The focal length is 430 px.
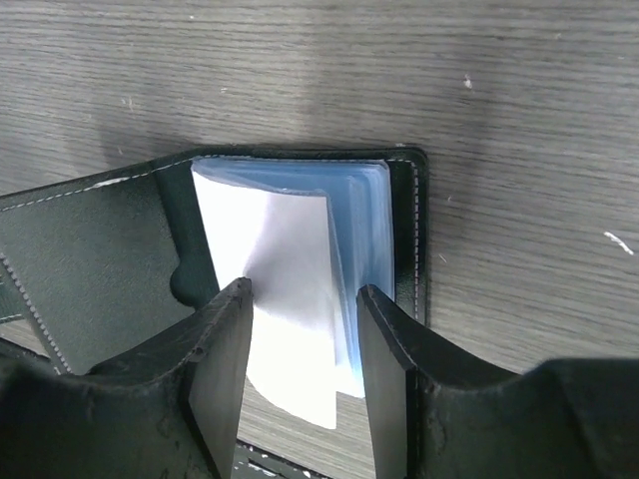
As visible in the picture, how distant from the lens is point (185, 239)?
0.538ft

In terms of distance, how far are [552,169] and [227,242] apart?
104mm

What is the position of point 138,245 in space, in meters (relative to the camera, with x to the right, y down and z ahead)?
(-0.066, 0.002, 0.156)

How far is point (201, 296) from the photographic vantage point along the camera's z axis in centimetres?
17.5

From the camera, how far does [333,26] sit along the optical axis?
122mm

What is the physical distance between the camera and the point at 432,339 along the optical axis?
9.3cm

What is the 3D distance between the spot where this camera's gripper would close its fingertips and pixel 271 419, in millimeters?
118

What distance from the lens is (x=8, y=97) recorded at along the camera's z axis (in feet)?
0.61

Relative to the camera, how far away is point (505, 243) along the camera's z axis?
134 mm

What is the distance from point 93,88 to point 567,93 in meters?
0.16

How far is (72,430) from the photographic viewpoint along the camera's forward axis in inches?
1.66

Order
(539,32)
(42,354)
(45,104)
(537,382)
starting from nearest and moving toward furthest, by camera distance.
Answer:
(537,382) → (539,32) → (45,104) → (42,354)

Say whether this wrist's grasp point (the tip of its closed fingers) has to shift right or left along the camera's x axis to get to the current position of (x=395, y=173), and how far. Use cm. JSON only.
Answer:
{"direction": "right", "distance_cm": 2.9}

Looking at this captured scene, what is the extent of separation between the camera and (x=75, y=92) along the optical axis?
171mm

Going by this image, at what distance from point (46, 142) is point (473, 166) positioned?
7.17 inches

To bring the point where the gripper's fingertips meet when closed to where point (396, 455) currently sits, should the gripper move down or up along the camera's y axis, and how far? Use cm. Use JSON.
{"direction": "down", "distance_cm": 2.2}

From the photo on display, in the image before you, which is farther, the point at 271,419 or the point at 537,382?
the point at 271,419

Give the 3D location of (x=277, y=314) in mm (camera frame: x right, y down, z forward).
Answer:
(-15, 27, 156)

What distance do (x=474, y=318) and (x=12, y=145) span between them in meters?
0.22

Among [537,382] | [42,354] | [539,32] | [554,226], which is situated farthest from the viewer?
[42,354]

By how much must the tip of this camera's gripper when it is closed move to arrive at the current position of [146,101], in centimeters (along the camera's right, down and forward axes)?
(-5.9, -6.9, 1.0)

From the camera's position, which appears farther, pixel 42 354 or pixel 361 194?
pixel 42 354

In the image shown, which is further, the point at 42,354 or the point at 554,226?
the point at 42,354

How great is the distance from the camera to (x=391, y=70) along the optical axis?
4.79 inches

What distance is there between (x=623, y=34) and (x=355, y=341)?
114mm

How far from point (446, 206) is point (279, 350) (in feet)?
0.27

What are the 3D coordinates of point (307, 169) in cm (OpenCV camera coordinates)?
(-0.4, -2.2, 13.5)
